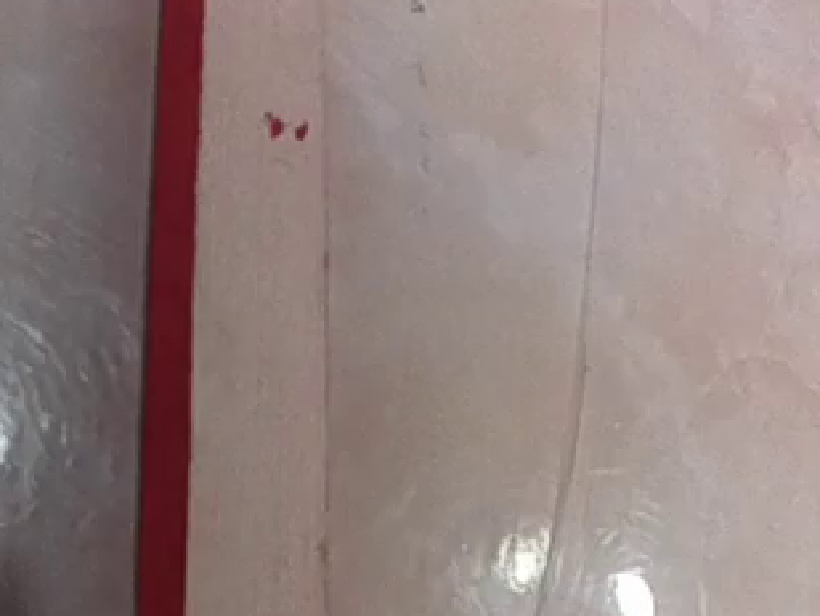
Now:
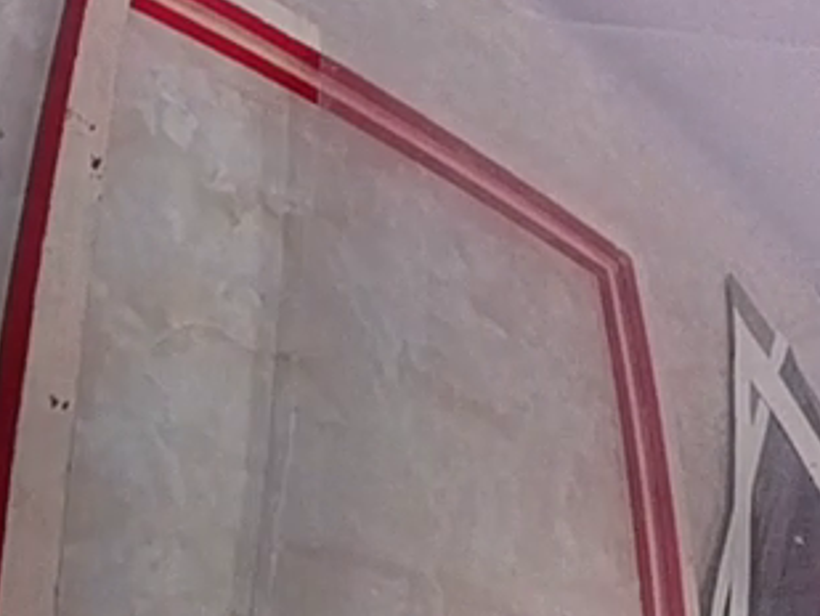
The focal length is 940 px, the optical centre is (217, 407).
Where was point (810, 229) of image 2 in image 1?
out of view
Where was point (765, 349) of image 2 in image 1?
out of view
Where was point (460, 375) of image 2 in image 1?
out of view
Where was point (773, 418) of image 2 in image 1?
out of view
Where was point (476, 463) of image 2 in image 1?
out of view
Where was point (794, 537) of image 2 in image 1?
out of view
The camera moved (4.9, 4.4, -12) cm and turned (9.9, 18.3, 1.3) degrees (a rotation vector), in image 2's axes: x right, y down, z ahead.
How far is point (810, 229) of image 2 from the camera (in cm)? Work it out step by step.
Same point in image 1: out of view, so can't triangulate
Depth: about 75.6 cm
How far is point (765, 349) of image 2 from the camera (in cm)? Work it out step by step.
Same point in image 1: out of view, so can't triangulate
Depth: about 61.0 cm
